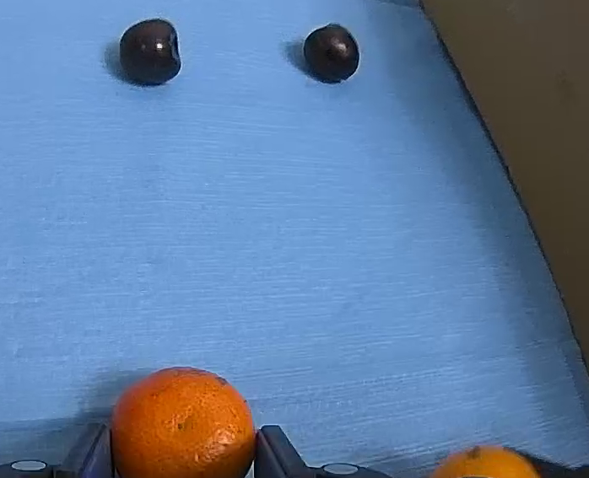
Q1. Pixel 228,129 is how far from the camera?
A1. 258 mm

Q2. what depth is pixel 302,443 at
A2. 194 mm

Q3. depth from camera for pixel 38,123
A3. 225 mm

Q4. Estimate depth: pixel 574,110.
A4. 265 mm

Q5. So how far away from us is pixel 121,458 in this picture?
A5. 137 mm

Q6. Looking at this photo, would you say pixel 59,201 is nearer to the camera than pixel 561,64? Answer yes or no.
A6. Yes

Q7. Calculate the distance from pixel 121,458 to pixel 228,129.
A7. 156 mm

